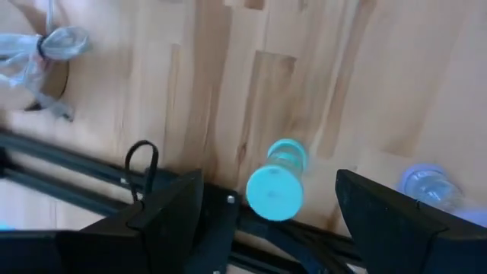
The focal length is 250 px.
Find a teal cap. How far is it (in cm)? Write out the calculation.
Position in the image: (275, 186)
Endpoints: (249, 180), (300, 206)
Apparent span = √((300 - 249)² + (206 - 180)²) = 57 px
Physical span ≈ 4.3 cm
Distance from the camera = focal length · physical span / apparent span = 250 · 4.3 / 57 = 18.9 cm
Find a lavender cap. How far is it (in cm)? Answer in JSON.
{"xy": [426, 183], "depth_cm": 22.7}
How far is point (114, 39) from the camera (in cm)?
30.5
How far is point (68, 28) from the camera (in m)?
0.280
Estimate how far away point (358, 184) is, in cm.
8.6
